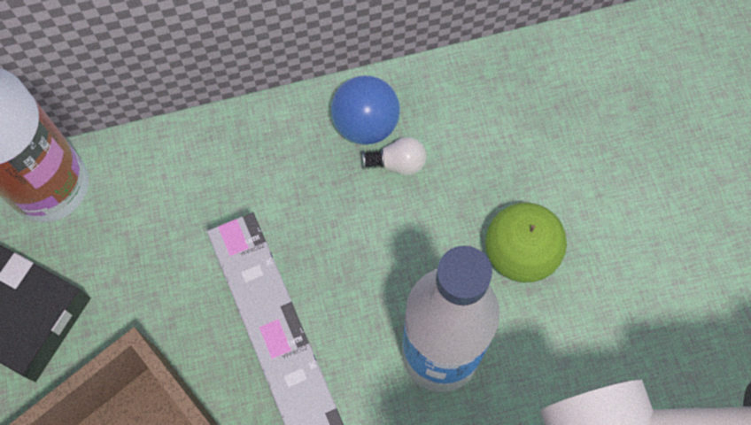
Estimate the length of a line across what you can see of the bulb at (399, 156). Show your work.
Actual size: about 5.1 cm
Edge pixels: (362, 156), (425, 156)
Apparent size = 425 - 362 = 63 px
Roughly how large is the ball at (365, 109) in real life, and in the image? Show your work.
Actual size: about 5.5 cm
Edge pixels: (341, 85), (390, 134)
Apparent size = sqrt((390 - 341)^2 + (134 - 85)^2) = 69 px
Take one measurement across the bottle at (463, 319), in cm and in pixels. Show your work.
Actual size: about 5.8 cm
Edge pixels: (406, 314), (498, 323)
Apparent size = sqrt((498 - 406)^2 + (323 - 314)^2) = 92 px
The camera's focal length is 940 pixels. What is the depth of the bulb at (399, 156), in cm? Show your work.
Depth = focal length * actual size / apparent size = 940 * 5.1 / 63 = 76.1 cm
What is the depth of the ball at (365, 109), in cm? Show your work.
Depth = focal length * actual size / apparent size = 940 * 5.5 / 69 = 74.9 cm
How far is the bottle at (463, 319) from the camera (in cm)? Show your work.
Depth = focal length * actual size / apparent size = 940 * 5.8 / 92 = 59.3 cm
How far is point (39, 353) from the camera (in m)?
0.706
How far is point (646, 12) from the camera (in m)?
0.831
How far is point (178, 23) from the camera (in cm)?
103.9
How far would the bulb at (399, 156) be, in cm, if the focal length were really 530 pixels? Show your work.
Depth = focal length * actual size / apparent size = 530 * 5.1 / 63 = 42.9 cm
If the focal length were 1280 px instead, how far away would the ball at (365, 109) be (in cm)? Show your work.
Depth = focal length * actual size / apparent size = 1280 * 5.5 / 69 = 102.0 cm
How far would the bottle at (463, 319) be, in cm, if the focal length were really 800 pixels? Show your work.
Depth = focal length * actual size / apparent size = 800 * 5.8 / 92 = 50.4 cm
